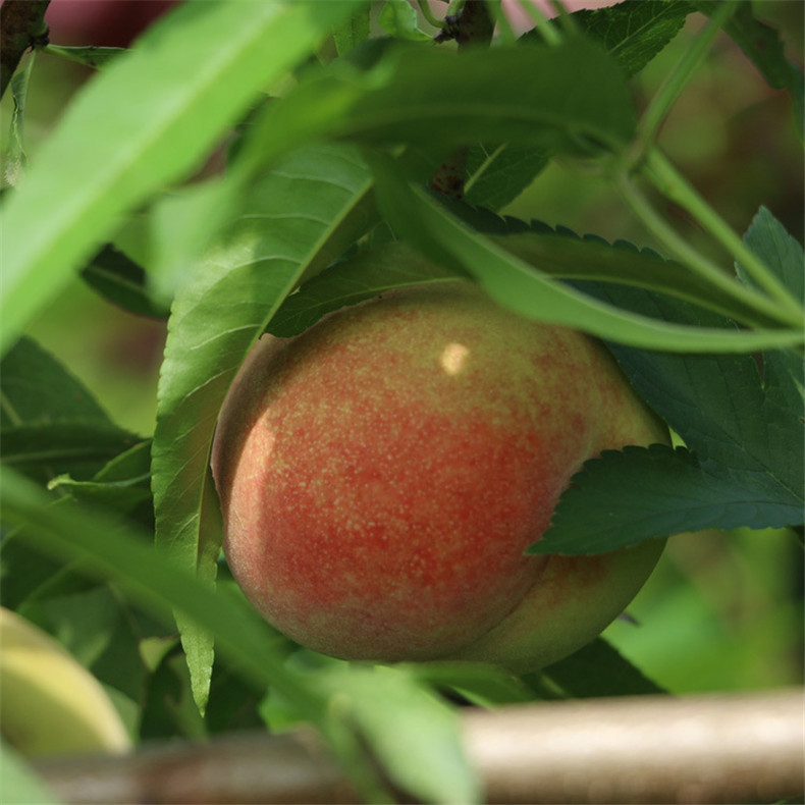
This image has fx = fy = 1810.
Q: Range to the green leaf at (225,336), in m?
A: Approximately 0.273 m.
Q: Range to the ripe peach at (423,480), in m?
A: Approximately 0.267 m.
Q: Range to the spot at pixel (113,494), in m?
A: Approximately 0.307 m.
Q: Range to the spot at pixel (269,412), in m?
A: Approximately 0.280 m.
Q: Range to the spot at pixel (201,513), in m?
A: Approximately 0.287 m.
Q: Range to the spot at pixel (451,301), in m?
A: Approximately 0.280 m.
